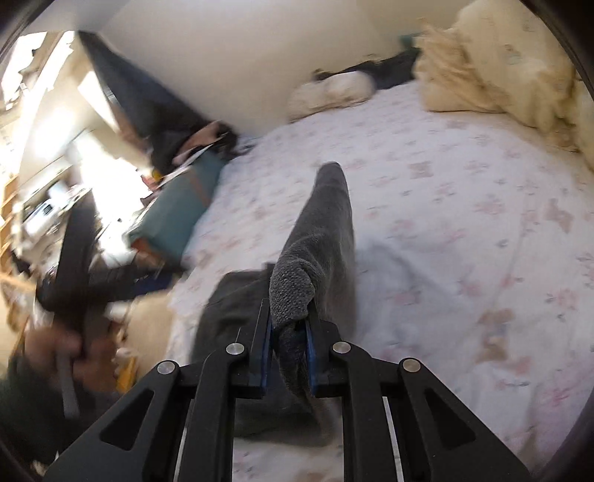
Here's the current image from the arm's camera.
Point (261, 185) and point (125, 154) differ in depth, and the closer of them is point (261, 185).
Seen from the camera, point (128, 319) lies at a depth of 205.7 cm.
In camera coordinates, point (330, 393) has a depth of 6.4 cm.
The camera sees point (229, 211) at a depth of 77.6 cm.
